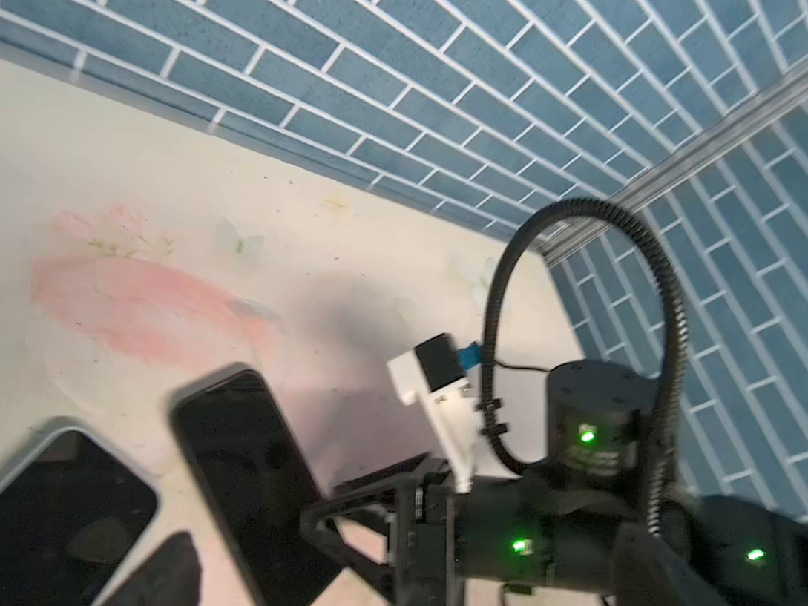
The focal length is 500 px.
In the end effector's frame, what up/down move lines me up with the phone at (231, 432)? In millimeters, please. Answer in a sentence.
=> For the arm to point straight at the phone at (231, 432), its up/down shift in the end effector's frame is 164 mm down.
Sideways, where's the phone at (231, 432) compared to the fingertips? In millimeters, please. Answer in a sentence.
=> The arm's lateral step to align the jaws with the phone at (231, 432) is 115 mm to the left.
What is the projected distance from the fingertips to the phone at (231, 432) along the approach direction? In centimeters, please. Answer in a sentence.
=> In the gripper's forward direction, the gap from the tips to the phone at (231, 432) measures 19.9 cm.
